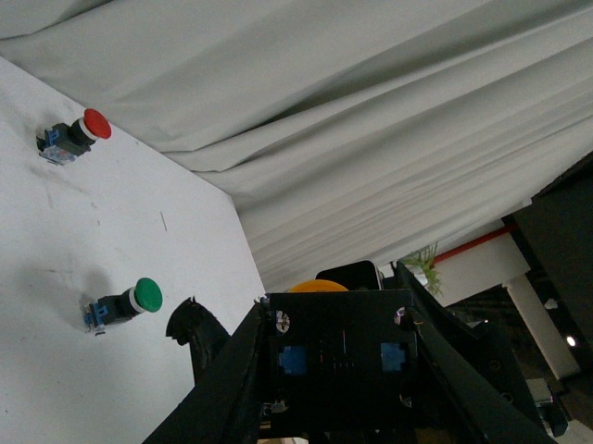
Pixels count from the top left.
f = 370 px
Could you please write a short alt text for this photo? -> A red button and a green button sit on a white surface beside a pale curtain, with a black gripper in the foreground.
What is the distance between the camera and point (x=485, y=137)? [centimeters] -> It's 108.7 cm away.
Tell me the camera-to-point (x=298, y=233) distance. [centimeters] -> I'd say 124.5 cm.
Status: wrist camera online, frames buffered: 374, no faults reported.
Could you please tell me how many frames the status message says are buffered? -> The status message says that 374 frames are buffered.
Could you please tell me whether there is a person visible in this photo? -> No, there is no person visible in the photo.
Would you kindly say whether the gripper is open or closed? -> It is hard to tell from this view, as the fingertips are not both clearly visible.
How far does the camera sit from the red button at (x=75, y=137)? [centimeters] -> Maybe 42.4 cm.
